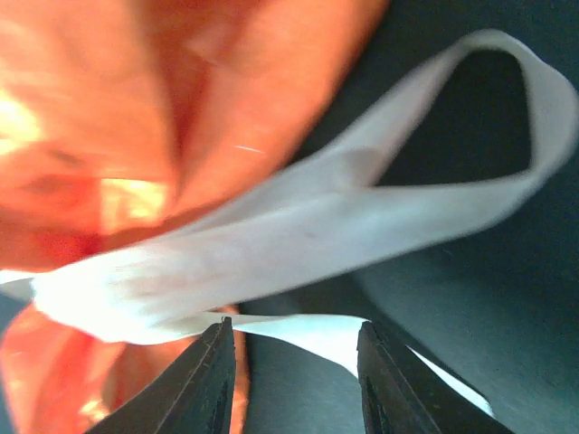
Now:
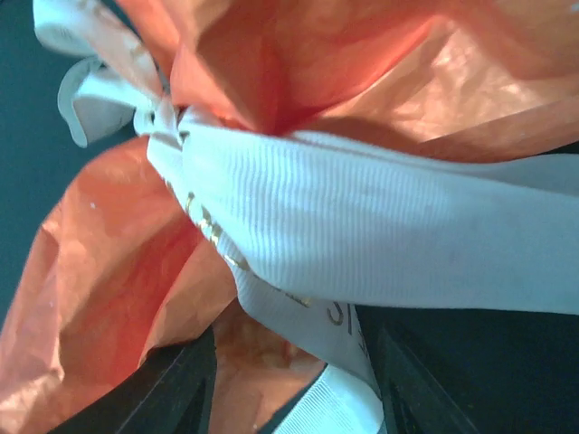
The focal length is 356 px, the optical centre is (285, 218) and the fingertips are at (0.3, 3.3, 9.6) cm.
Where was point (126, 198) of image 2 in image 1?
[36, 338]
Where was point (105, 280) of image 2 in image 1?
[40, 395]
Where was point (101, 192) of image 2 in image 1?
[21, 342]
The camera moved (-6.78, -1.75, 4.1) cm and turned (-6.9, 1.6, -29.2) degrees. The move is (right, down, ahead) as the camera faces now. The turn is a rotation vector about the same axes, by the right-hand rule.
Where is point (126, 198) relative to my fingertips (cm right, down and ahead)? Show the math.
Same point in image 1: (36, 338)
Lens distortion: small
Corrected for the turn = (36, 338) rotated by (6.9, -1.6, 29.2) degrees = (7, 157)
Parallax in x = 7 − 126 = -119 px
Pixels from centre = 7 − 285 = -278 px
Depth = (focal length × move right − pixels from centre × move ahead) ÷ parallax = (356 × (-6.78) − (-278) × 4.1) ÷ (-119) = (-2413.68 − (-1139.8)) ÷ (-119) = -1273.88 ÷ (-119) = 10.7 cm
Right of the camera = (x − centre x) × depth ÷ focal length = (126 − 285) × 10.7 ÷ 356 = -4.8 cm
Down from the camera = (y − centre y) × depth ÷ focal length = (198 − 218) × 10.7 ÷ 356 = -0.6 cm
From the fingertips = (right, down, depth) − fingertips = (-4.8, -0.6, 10.7) − (0.3, 3.3, 9.6) = (-5.1, -3.9, 1.1) cm
Is that point where the fingertips would close? no
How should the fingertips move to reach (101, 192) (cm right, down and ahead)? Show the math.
Same point in image 1: (21, 342)
Lens distortion: small
Corrected for the turn = (21, 342) rotated by (6.9, -1.6, 29.2) degrees = (-8, 153)
Parallax in x = -8 − 101 = -109 px
Pixels from centre = -8 − 285 = -293 px
Depth = (focal length × move right − pixels from centre × move ahead) ÷ parallax = (356 × (-6.78) − (-293) × 4.1) ÷ (-109) = (-2413.68 − (-1201.3)) ÷ (-109) = -1212.38 ÷ (-109) = 11.1 cm
Right of the camera = (x − centre x) × depth ÷ focal length = (101 − 285) × 11.1 ÷ 356 = -5.7 cm
Down from the camera = (y − centre y) × depth ÷ focal length = (192 − 218) × 11.1 ÷ 356 = -0.8 cm
From the fingertips = (right, down, depth) − fingertips = (-5.7, -0.8, 11.1) − (0.3, 3.3, 9.6) = (-6.0, -4.1, 1.5) cm
Is that point where the fingertips would close? no
